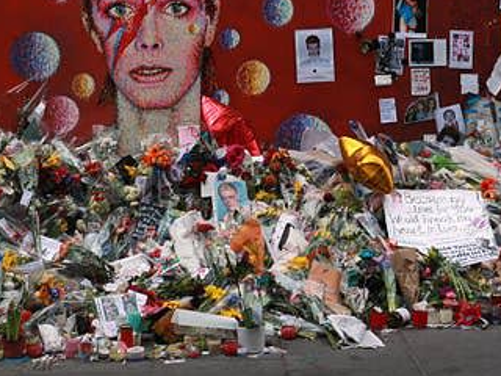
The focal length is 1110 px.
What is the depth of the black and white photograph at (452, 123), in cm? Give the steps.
Edge pixels: (452, 105), (452, 146)
Physical size ≈ 37.4 cm
Size in the image = 146 - 105 = 41 px
Distance = focal length × physical size / size in the image = 1110 × 37.4 / 41 = 1012.5 cm
